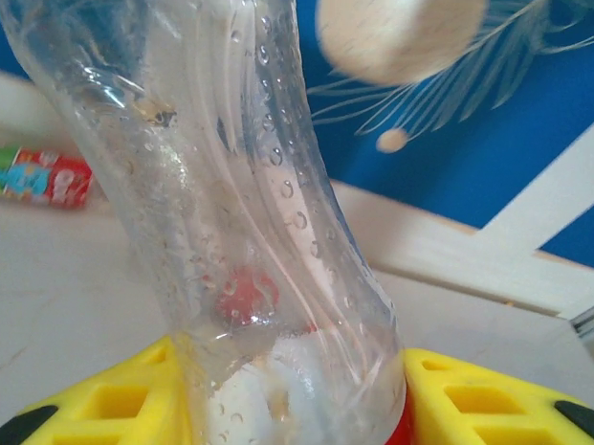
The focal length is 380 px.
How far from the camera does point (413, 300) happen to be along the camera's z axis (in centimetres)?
62.1

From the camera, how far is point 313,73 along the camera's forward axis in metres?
0.425

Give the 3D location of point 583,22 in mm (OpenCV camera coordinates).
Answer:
(303, -211, 393)

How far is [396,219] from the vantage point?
1.919ft

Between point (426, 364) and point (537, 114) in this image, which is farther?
point (537, 114)

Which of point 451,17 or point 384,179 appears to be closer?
point 451,17

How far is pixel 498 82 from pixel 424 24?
121 mm

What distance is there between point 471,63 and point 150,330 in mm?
467

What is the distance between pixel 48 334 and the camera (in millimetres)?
371

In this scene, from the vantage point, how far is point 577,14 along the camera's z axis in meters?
0.388

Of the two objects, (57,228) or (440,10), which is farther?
(57,228)

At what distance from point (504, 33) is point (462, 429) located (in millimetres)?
461

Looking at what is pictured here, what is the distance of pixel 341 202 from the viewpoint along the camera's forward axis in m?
0.559

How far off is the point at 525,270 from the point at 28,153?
30.99 inches

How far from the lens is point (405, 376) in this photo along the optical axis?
80 millimetres

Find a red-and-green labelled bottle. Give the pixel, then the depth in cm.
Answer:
[41,175], 43.2 cm

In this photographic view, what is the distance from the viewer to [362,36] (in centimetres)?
40.0

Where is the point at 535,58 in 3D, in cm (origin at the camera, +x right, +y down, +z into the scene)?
(26.8, -18.4, 41.8)

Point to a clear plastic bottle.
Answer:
(252,234)
